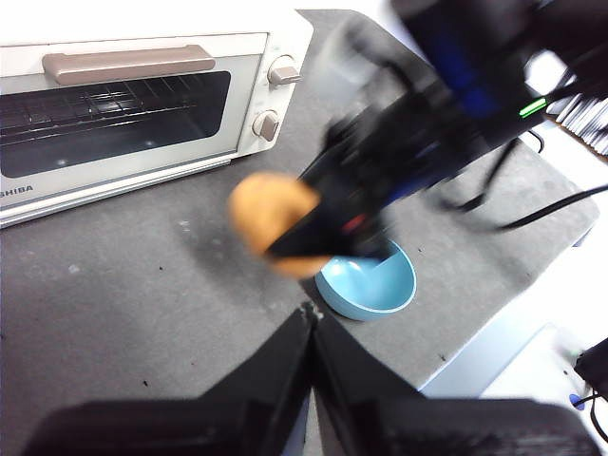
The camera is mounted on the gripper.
How much farther from the viewer is the spot at column 148, row 310 than the spot at column 128, row 65?
A: 7.4 cm
B: 4.1 cm
=> A
How much farther from the viewer is the spot at column 581, row 293 than the spot at column 296, row 356?
A: 133.2 cm
B: 63.3 cm
=> B
How much farther from the viewer is the spot at column 522, row 168 than the spot at column 455, row 39?
A: 468.0 cm
B: 240.6 cm
C: 123.7 cm
D: 63.6 cm
=> D
Tell me if the spot at column 273, row 38 is beyond 20 cm from the camera.
A: No
B: Yes
=> B
Measure the spot at column 581, row 293 to the spot at column 296, row 356, straight line.
A: 78.6 cm
B: 42.3 cm
C: 146.2 cm
D: 22.7 cm
=> A
